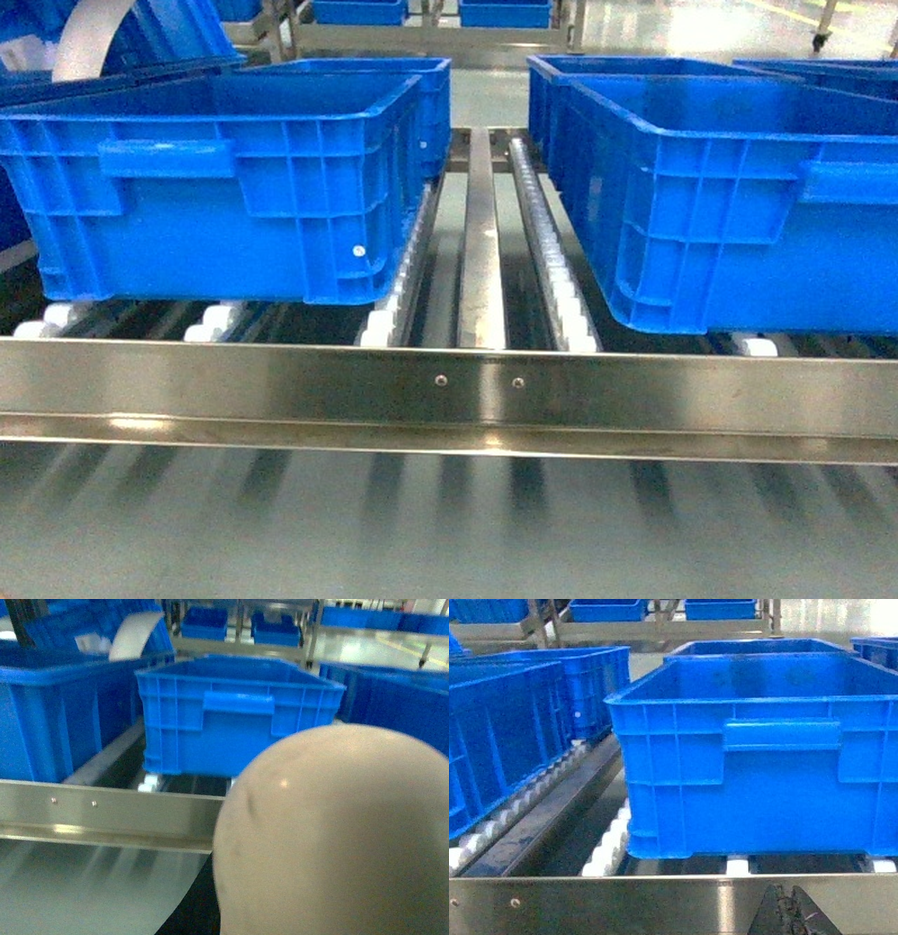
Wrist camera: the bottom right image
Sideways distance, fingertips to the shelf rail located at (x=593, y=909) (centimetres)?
About 14.8 cm left, I think.

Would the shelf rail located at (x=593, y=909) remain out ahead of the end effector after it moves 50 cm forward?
Nope.

